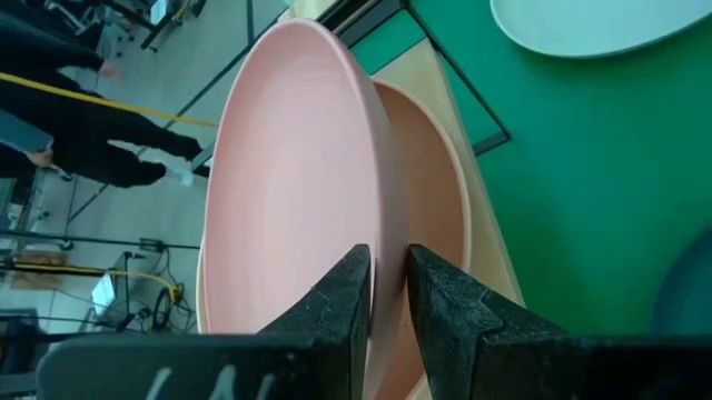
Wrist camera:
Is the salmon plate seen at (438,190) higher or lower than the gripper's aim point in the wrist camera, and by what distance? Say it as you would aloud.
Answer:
six millimetres up
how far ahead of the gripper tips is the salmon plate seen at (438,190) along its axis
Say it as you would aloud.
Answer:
fifty-eight millimetres
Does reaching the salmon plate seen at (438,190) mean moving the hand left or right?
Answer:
right
